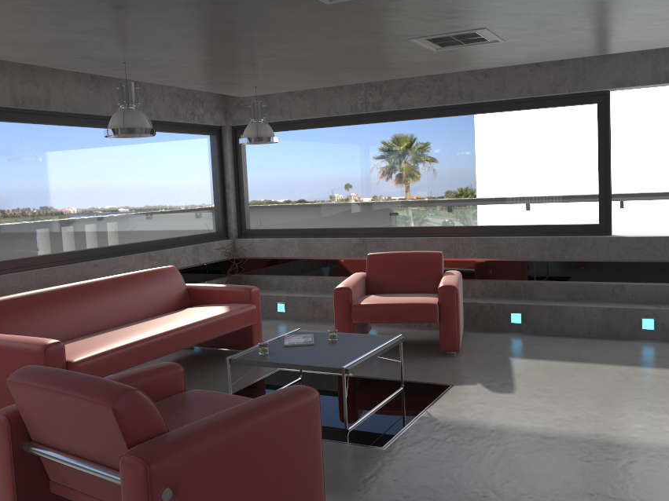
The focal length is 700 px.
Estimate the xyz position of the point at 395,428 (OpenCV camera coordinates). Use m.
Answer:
(0.40, 1.18, 4.64)

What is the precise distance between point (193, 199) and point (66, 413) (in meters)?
6.05

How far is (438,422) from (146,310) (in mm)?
3122

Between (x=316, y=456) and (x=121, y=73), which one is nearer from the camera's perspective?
(x=316, y=456)

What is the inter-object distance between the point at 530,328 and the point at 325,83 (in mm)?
3275

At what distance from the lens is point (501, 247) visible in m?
7.64

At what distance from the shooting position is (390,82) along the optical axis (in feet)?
26.3

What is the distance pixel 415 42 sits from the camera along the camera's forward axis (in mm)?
5030

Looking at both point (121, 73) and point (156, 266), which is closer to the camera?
point (121, 73)

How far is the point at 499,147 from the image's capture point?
772cm

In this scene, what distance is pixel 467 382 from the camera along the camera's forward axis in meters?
5.60

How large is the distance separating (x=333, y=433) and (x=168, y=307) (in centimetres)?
280

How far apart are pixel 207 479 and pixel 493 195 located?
18.8 ft

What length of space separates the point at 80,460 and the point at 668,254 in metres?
5.94

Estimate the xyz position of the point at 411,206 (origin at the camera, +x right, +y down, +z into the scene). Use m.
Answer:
(0.92, -0.53, 8.28)

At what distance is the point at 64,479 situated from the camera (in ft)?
10.5

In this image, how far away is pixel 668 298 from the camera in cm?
692

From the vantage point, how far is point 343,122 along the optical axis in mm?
8503

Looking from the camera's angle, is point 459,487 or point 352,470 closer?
point 459,487

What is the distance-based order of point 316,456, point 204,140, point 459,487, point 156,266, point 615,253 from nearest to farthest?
point 316,456, point 459,487, point 615,253, point 156,266, point 204,140

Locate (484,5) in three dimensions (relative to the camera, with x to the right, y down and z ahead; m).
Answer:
(0.88, -1.44, 4.08)

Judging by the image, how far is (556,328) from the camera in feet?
23.2

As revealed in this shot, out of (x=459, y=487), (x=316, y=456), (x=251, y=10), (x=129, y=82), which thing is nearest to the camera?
(x=316, y=456)
